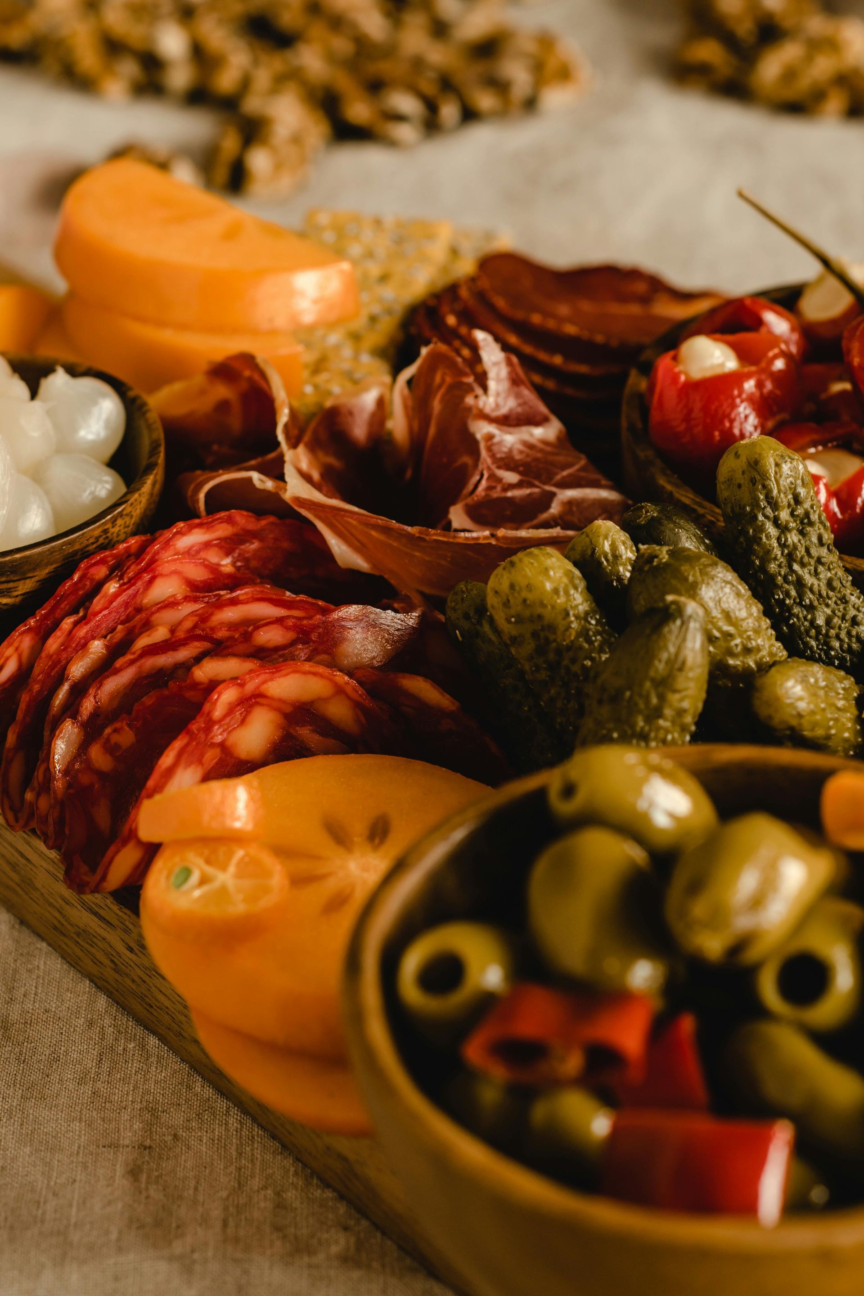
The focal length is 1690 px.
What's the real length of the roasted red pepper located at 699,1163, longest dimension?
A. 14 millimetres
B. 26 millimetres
B.
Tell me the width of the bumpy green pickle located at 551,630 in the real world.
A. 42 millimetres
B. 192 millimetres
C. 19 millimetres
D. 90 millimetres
C.
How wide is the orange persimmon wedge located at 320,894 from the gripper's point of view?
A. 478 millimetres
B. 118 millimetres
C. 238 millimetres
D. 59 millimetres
D.
